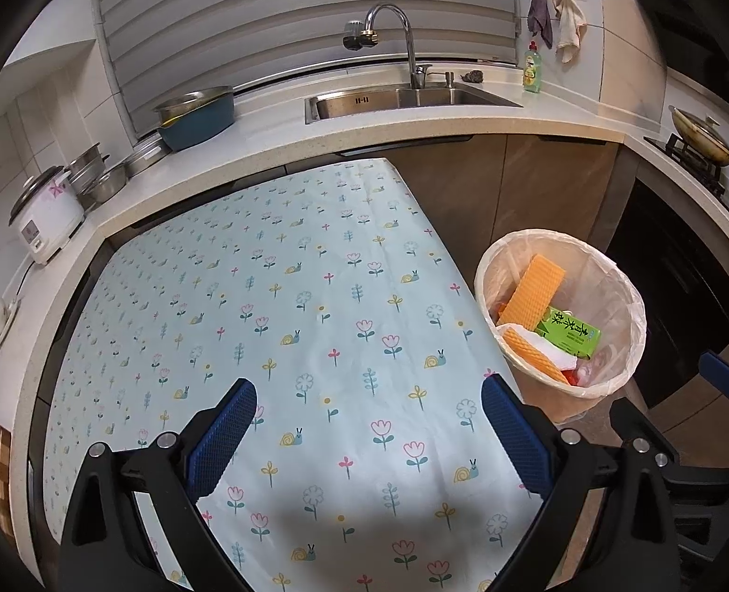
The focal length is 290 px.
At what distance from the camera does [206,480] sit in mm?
63

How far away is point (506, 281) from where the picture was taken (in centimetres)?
40.8

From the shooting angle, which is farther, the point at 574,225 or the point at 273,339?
the point at 574,225

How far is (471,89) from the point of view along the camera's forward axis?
0.75 meters

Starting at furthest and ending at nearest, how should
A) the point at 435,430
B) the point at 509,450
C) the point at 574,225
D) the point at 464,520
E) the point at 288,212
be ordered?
1. the point at 574,225
2. the point at 288,212
3. the point at 435,430
4. the point at 464,520
5. the point at 509,450

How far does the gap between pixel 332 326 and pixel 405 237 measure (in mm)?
148

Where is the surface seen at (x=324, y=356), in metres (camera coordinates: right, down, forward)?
(-0.036, 0.055, 0.256)

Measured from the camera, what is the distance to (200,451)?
6.4 centimetres

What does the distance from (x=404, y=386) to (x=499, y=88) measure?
3.598 ft

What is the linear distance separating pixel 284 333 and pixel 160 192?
478 millimetres

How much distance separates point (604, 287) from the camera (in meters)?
0.32

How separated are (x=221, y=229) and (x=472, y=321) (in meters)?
0.41

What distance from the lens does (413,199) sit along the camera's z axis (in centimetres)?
40.7

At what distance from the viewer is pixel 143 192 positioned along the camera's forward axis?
1.676 feet

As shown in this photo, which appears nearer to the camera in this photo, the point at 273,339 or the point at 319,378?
the point at 319,378

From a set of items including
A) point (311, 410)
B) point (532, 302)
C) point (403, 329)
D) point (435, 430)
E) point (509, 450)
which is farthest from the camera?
point (532, 302)

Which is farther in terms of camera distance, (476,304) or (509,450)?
(476,304)

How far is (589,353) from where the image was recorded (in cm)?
30.4

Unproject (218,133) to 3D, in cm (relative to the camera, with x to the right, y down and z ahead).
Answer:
(-45.1, -50.0, 70.8)

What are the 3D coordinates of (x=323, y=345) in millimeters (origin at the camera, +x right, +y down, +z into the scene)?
(-38, 46, 263)

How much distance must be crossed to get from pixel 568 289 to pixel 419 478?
0.38m

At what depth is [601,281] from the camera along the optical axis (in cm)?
32.2

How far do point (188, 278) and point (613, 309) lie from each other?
622 millimetres
